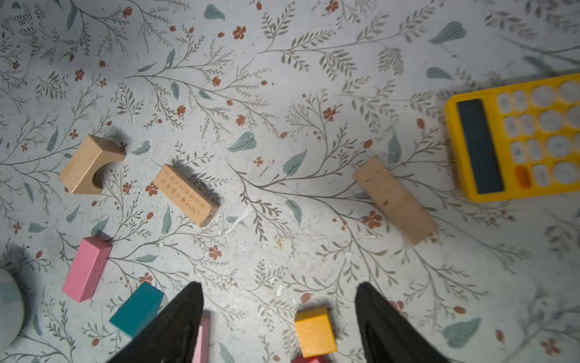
Width of the engraved tan wooden bar at (190, 199) please. Roughly is fine. Tell me briefly.
Something like 28 mm.
How far away from the viewer does the arched tan wooden block at (99, 152) sit? Roughly is fine. Tell me briefly.
It's 225 mm away.
What's the biggest dimension of the engraved tan wooden bar at (190, 199)? Roughly is fine. Tell me briefly.
It measures roughly 78 mm.
